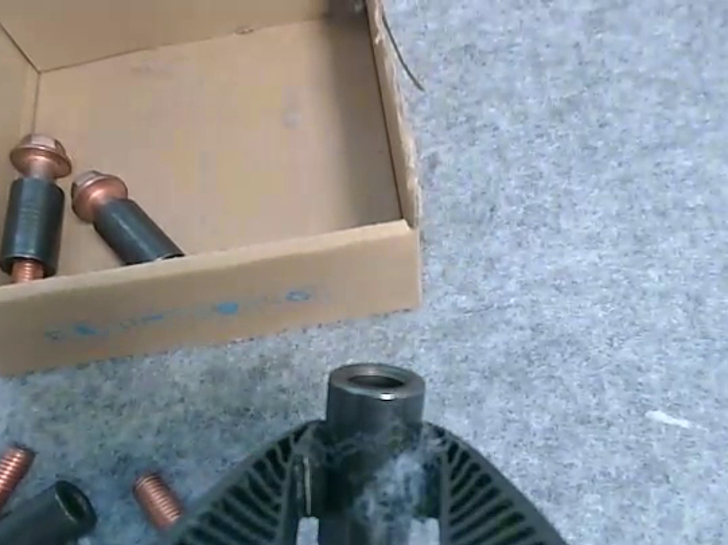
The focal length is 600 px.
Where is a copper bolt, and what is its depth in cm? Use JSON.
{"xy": [94, 187], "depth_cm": 22.3}
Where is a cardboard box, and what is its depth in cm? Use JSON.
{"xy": [246, 117], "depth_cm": 25.0}
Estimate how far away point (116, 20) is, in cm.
25.4
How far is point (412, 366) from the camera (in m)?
0.20
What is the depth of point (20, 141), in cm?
23.2
